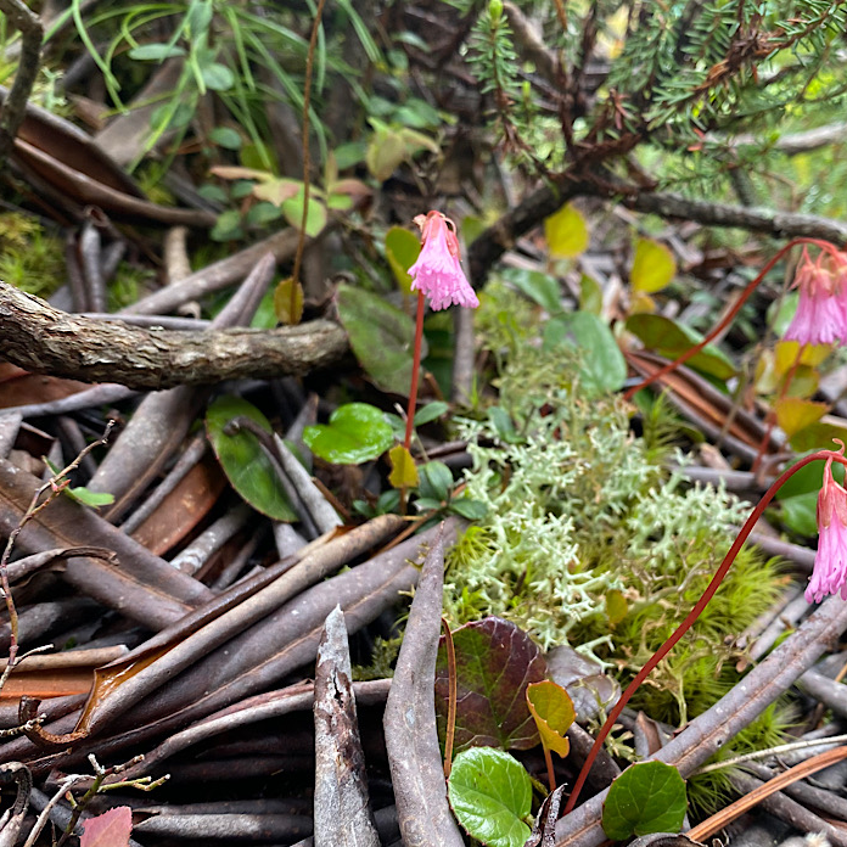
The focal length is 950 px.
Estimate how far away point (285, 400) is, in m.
0.273
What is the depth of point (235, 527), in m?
0.241
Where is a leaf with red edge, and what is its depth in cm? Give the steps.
Pixel: (491, 686)
Edge pixels: (488, 746), (492, 617)
Size in pixels = √((492 − 488)² + (746 − 617)²) = 129 px
True size ≈ 2.7 cm
Depth = focal length × true size / size in pixels = 950 × 2.7 / 129 = 19.9 cm
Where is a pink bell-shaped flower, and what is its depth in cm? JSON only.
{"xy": [840, 550], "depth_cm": 18.4}
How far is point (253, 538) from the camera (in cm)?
24.3
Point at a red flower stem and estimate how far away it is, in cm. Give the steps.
Pixel: (695, 610)
Edge pixels: (564, 806), (818, 450)
Size in pixels = √((818 − 564)² + (806 − 450)²) = 437 px
True size ≈ 8.5 cm
Depth = focal length × true size / size in pixels = 950 × 8.5 / 437 = 18.5 cm
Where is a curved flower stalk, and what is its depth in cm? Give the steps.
Pixel: (433, 290)
Edge pixels: (408, 450), (446, 217)
Size in pixels = √((446 − 408)² + (450 − 217)²) = 236 px
True size ≈ 5.5 cm
Depth = focal length × true size / size in pixels = 950 × 5.5 / 236 = 22.1 cm
